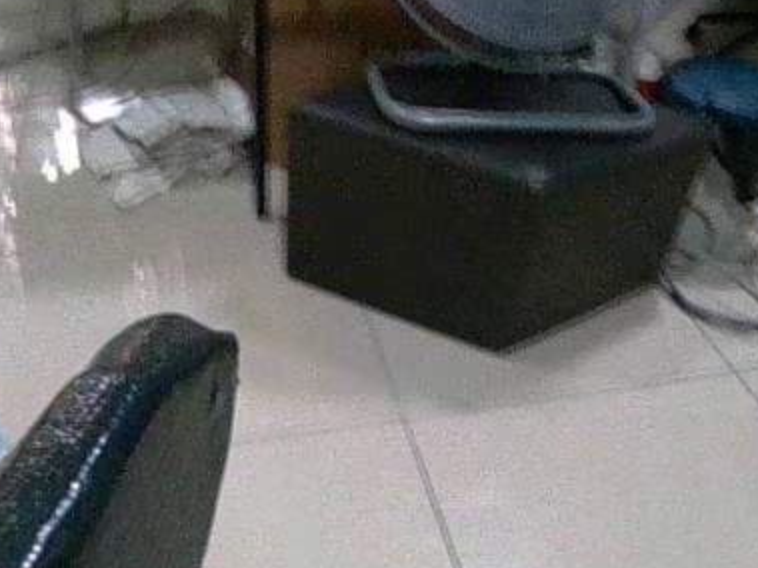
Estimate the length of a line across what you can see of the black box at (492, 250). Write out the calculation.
True span ≈ 29.5 cm
Edges: (486, 346), (501, 134)
Apparent span = √((501 - 486)² + (346 - 134)²) = 213 px
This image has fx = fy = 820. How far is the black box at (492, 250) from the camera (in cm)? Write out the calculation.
Depth = focal length · true span / apparent span = 820 · 29.5 / 213 = 113.6 cm
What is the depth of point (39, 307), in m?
1.12
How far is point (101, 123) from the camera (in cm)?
149.3
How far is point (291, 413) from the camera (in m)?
1.03
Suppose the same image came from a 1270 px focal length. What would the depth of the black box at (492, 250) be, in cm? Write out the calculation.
Depth = focal length · true span / apparent span = 1270 · 29.5 / 213 = 175.9 cm
